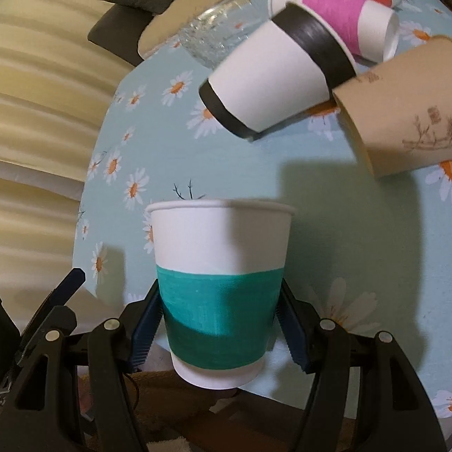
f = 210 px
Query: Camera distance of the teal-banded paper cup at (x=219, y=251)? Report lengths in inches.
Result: 3.0 in
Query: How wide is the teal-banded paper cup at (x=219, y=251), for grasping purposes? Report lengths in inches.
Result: 2.1 in
